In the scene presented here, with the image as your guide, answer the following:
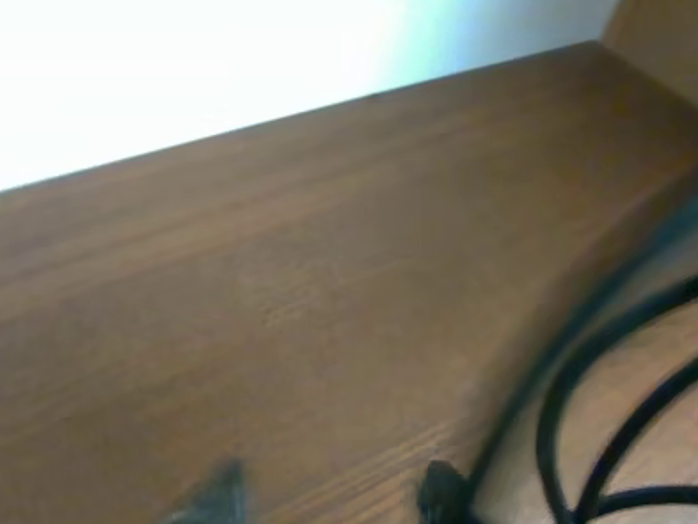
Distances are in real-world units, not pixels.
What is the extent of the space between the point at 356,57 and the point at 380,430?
438mm

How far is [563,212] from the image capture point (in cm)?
62.6

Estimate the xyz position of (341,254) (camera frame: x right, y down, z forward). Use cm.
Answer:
(-0.7, -0.6, 53.9)

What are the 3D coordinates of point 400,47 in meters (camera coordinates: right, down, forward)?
(0.062, -0.257, 0.699)

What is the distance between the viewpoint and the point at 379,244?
21.90 inches

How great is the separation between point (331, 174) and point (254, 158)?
8.3 cm

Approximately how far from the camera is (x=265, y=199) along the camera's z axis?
22.66 inches

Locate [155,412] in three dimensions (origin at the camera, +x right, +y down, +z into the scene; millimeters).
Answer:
(-140, 109, 410)

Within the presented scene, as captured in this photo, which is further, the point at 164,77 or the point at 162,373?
the point at 164,77

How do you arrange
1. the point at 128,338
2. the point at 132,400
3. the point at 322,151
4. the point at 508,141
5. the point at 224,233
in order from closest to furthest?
the point at 132,400
the point at 128,338
the point at 224,233
the point at 322,151
the point at 508,141

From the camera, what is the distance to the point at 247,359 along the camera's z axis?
1.481 feet

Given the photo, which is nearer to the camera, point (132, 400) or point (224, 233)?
point (132, 400)

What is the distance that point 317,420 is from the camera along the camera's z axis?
0.42m

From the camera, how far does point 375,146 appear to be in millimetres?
659

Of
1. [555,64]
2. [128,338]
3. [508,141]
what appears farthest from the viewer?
[555,64]

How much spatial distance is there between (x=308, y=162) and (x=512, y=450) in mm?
357

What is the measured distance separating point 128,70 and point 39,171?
130 mm

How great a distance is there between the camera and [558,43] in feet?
2.87

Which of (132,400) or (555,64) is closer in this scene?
(132,400)

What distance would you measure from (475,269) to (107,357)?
331mm

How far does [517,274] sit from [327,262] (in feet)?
0.60

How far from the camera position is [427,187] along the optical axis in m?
0.62

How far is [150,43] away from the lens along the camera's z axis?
52.4 centimetres
